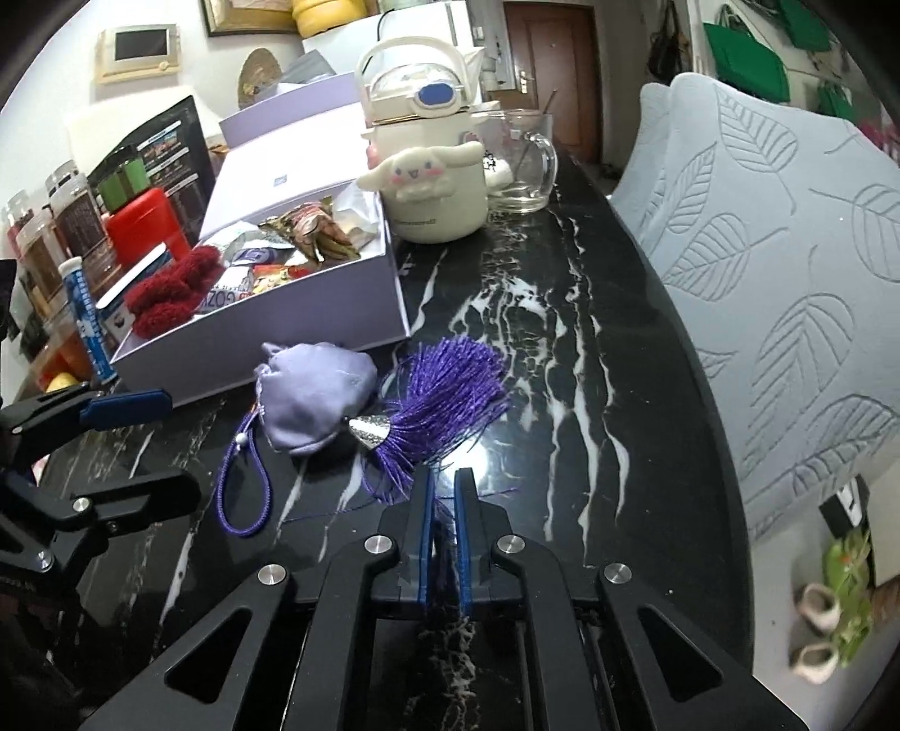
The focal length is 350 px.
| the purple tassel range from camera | 168 mm |
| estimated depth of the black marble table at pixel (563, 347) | 188 mm |
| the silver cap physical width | 18 mm |
